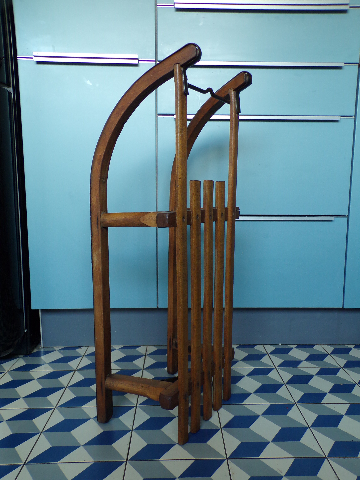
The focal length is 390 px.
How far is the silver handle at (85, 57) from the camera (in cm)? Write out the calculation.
Edge pixels: (32, 57), (138, 59)
Real span: about 30.7 cm
Apparent span = sqrt((138 - 32)^2 + (59 - 57)^2) = 106 px
Depth = focal length * real span / apparent span = 390 * 30.7 / 106 = 113.0 cm
